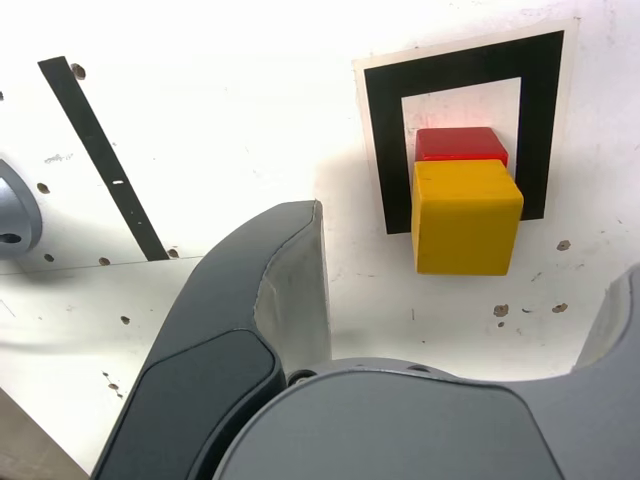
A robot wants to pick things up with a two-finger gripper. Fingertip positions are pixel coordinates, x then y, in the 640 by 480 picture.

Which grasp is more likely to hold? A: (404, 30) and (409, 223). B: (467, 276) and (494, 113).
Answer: B

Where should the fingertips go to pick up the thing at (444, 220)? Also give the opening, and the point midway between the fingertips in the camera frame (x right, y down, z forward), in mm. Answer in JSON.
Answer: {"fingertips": [[364, 216], [554, 197]], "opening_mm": 90, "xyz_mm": [68, -16, 192]}

